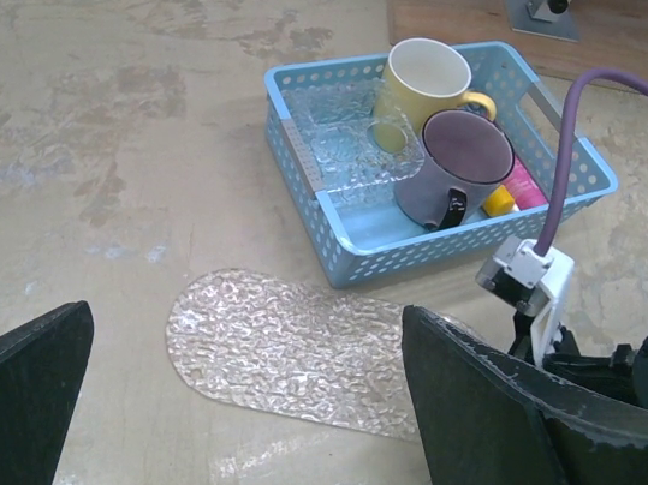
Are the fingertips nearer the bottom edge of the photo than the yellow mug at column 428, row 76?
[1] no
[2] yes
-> [2] yes
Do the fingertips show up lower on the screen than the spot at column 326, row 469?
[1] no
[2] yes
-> [1] no
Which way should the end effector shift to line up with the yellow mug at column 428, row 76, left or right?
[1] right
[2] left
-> [1] right
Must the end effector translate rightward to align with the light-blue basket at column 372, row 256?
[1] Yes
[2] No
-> [1] Yes
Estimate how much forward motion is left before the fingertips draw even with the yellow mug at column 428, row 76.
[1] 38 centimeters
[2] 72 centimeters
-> [1] 38 centimeters
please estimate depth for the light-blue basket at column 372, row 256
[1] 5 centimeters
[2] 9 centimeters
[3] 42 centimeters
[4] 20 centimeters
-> [3] 42 centimeters
